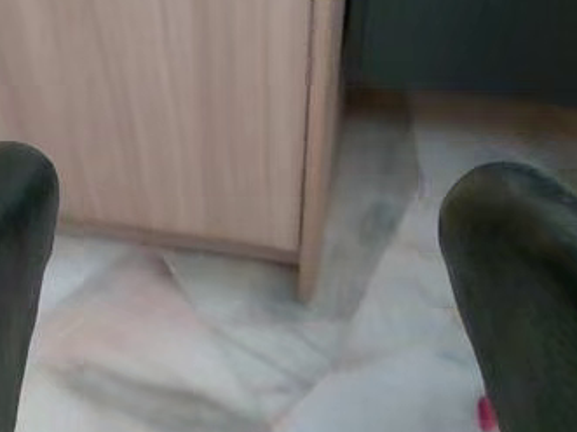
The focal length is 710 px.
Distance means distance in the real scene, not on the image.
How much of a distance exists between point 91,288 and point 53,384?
15.0 cm

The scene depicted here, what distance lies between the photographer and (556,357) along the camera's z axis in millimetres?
80

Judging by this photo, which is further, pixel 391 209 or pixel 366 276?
pixel 391 209

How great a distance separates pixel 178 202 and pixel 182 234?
0.178 feet

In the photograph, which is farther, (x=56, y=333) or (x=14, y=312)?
(x=56, y=333)

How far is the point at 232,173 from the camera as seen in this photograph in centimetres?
79.5

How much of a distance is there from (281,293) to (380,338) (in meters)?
0.138

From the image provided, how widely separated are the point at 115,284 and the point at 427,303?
40.9 centimetres

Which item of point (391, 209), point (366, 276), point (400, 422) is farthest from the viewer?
point (391, 209)

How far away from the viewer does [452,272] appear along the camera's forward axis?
108mm

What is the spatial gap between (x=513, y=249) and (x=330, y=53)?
0.636m

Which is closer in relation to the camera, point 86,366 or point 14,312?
point 14,312

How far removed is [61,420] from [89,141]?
0.319 meters

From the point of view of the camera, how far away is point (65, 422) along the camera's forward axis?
2.605ft

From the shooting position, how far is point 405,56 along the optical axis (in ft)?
2.797

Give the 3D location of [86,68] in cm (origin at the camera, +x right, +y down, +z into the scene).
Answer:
(-21.3, -15.5, 72.3)

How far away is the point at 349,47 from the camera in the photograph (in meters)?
0.853

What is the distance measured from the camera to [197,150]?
0.780 m

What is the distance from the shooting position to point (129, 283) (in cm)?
94.8

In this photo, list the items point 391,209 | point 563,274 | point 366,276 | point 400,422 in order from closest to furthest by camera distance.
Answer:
point 563,274, point 400,422, point 366,276, point 391,209

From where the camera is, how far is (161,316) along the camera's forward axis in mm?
909

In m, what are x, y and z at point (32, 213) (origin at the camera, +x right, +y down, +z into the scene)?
(-0.034, 0.000, 0.092)

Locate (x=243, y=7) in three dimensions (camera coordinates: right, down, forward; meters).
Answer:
(-0.042, -0.192, 0.645)
